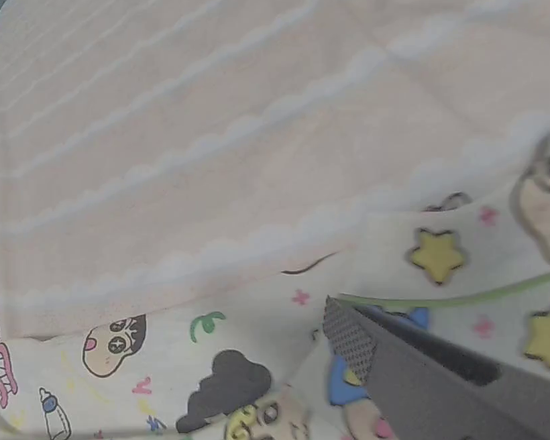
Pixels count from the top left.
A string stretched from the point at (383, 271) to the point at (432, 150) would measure 67mm.
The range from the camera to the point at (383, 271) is 150mm.
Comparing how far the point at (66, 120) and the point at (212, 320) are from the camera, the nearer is the point at (212, 320).
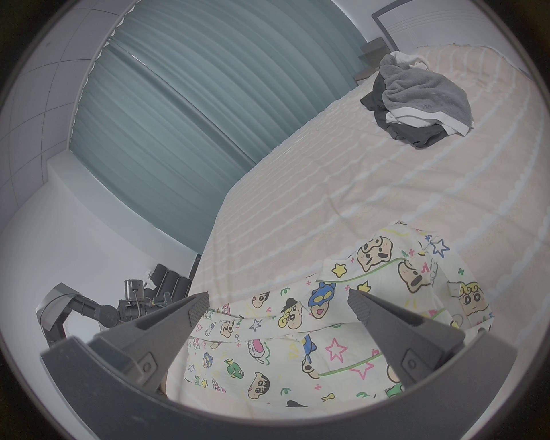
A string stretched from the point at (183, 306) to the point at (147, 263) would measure 2230mm.
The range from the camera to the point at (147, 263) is 1518mm.
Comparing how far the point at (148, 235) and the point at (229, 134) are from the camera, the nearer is the point at (229, 134).
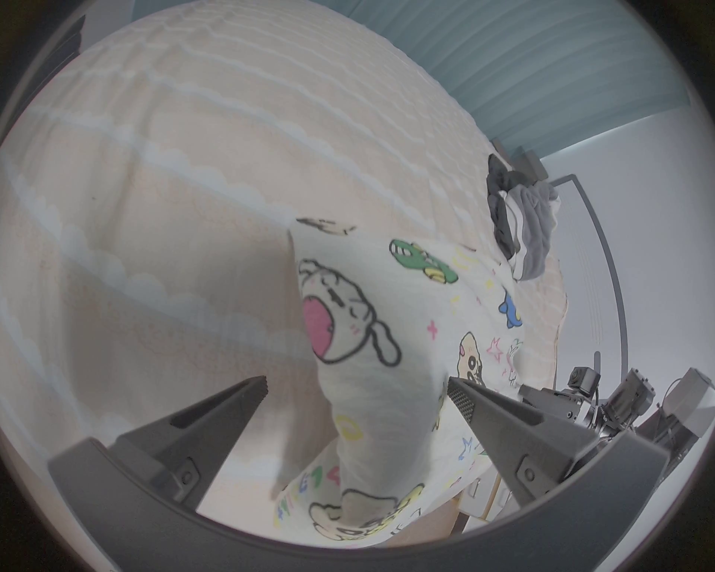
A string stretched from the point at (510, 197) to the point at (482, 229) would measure 198mm.
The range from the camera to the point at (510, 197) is 370mm.
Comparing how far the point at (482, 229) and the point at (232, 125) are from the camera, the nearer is the point at (232, 125).
